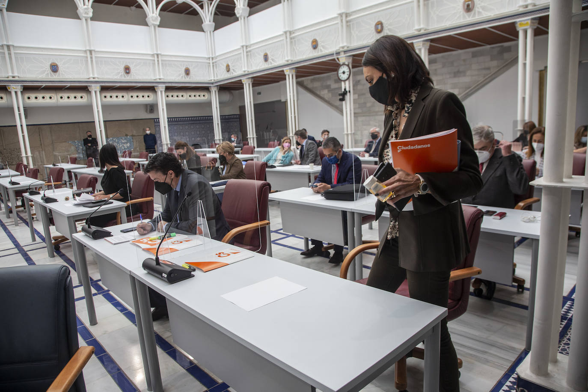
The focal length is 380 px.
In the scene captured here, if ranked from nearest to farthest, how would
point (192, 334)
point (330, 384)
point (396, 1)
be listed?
point (330, 384), point (192, 334), point (396, 1)

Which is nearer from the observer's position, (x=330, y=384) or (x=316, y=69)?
(x=330, y=384)

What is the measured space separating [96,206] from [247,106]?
10.8 m

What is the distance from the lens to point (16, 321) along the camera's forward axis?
4.87 ft

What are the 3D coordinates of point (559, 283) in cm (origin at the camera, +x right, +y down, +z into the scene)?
(126, 41, 180)

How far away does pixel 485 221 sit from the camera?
105 inches

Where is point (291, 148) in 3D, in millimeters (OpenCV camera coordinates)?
(-48, -980, 7812)

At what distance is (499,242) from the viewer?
104 inches

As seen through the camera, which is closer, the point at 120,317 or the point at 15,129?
the point at 120,317

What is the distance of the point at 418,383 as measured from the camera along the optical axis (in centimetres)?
212

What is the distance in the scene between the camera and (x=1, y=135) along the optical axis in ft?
45.5

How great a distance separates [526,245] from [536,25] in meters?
5.68

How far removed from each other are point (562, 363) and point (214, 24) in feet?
58.2

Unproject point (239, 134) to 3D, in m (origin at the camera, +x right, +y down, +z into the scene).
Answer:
(-2.66, -3.03, 18.66)

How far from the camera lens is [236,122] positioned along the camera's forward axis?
19578 mm

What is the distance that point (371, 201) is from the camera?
11.1ft

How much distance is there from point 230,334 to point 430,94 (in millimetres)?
1109

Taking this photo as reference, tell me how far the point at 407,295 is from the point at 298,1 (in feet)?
37.7

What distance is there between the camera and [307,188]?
4.32 meters

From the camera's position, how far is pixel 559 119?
5.61 feet

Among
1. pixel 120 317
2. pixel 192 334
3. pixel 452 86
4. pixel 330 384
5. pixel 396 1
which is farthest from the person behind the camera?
pixel 452 86

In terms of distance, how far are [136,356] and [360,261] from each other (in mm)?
1810

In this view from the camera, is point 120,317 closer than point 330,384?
No
